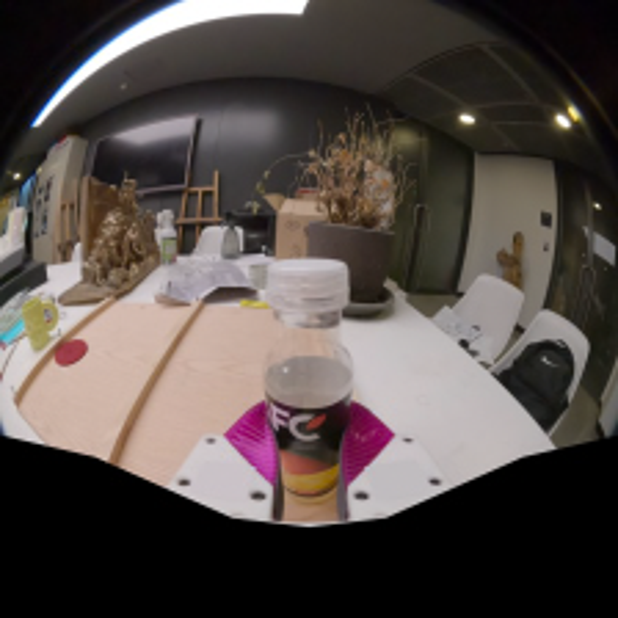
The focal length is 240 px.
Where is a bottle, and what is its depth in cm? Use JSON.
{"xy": [307, 371], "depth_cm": 9.9}
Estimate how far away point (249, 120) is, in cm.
193.2
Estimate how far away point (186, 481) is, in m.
0.06
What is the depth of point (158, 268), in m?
0.80
